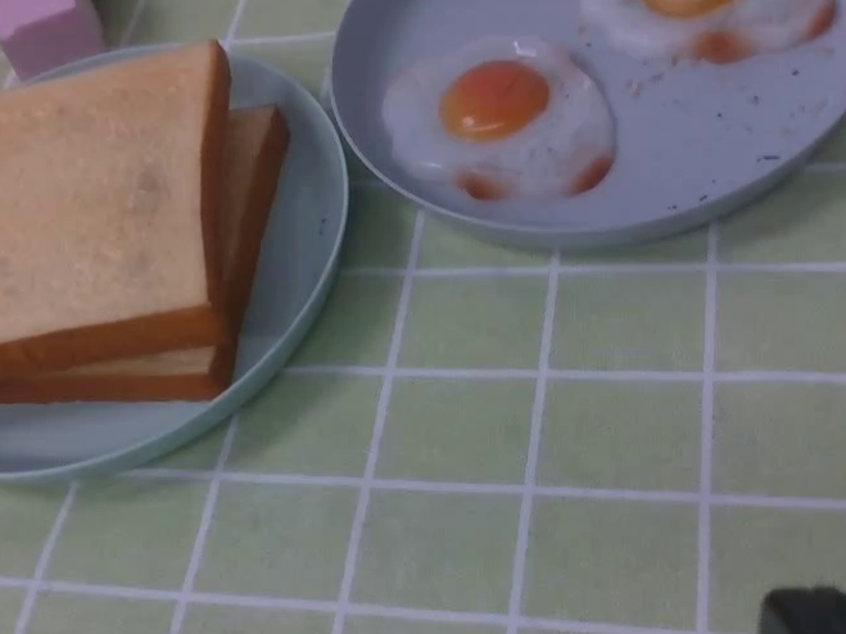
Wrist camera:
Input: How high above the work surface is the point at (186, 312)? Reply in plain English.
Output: The point at (186, 312) is 44 mm above the work surface.
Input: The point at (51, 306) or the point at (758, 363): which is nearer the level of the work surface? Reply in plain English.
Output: Of the point at (51, 306) and the point at (758, 363), the point at (758, 363) is lower.
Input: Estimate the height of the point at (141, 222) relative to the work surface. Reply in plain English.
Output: Relative to the work surface, the height of the point at (141, 222) is 46 mm.
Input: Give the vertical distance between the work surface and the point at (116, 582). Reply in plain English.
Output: Relative to the work surface, the height of the point at (116, 582) is 0 mm.
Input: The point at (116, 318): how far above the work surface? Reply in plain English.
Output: Relative to the work surface, the height of the point at (116, 318) is 45 mm.
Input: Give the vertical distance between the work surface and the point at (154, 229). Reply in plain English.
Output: The point at (154, 229) is 45 mm above the work surface.
